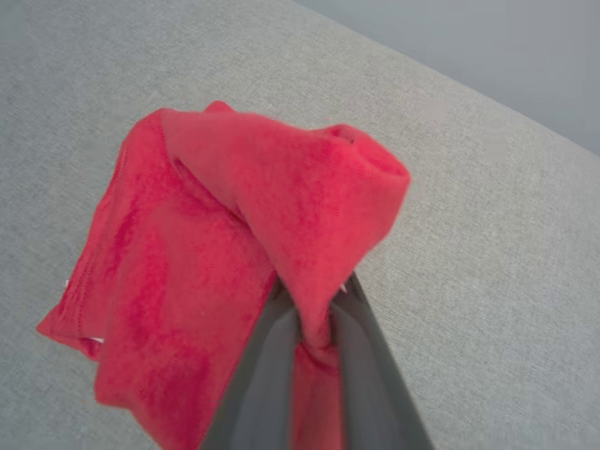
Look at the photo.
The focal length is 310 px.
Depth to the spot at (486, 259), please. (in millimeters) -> 245mm.
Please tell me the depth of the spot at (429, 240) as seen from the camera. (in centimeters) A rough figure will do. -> 24cm.
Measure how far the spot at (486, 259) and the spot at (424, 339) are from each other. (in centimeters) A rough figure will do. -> 9cm.
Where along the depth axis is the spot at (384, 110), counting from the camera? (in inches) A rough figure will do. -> 12in.
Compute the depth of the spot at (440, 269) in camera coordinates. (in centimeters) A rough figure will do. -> 24cm.
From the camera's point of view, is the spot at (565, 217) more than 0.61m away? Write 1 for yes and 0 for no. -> 0
